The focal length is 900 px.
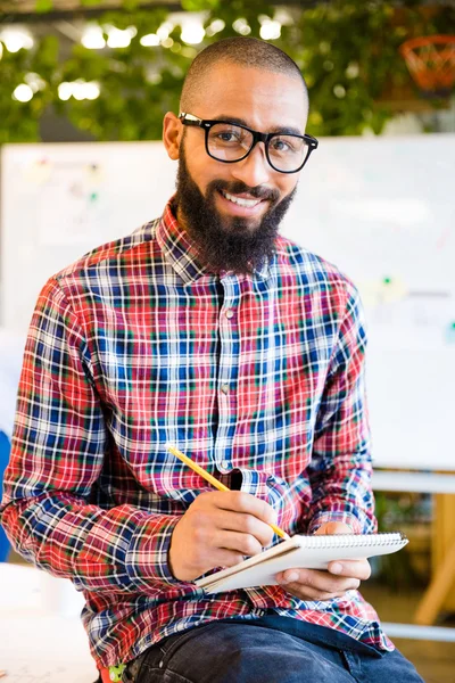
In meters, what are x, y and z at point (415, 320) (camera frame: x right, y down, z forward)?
(0.64, -0.07, 3.07)

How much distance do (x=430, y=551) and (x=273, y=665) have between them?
3.47m

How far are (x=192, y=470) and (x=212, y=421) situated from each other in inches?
3.3

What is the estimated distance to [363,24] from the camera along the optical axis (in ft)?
12.2

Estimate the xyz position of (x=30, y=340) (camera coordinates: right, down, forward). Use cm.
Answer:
(-28, 0, 130)

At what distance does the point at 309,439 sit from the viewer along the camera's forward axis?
1.38 m

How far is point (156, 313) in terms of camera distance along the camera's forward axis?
134 centimetres

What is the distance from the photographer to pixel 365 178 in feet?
10.3

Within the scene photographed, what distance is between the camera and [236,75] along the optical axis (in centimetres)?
132

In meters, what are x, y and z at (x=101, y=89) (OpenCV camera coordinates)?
(-0.59, -1.18, 4.24)

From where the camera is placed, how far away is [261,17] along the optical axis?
3.85m

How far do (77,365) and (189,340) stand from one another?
0.56ft

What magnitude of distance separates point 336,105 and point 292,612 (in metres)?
2.90

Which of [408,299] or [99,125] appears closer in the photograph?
[408,299]

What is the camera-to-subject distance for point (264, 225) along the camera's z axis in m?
1.35

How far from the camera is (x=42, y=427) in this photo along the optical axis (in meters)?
1.27

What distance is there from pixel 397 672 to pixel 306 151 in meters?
0.79

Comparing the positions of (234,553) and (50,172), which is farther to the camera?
(50,172)

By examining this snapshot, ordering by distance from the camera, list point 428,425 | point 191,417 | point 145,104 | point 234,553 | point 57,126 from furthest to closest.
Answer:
1. point 57,126
2. point 145,104
3. point 428,425
4. point 191,417
5. point 234,553

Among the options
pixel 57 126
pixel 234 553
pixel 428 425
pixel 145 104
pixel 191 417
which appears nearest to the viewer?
pixel 234 553

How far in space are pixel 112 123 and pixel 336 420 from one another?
2.96 meters

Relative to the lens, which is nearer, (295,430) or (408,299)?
(295,430)

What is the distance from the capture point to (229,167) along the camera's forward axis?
1.30 meters
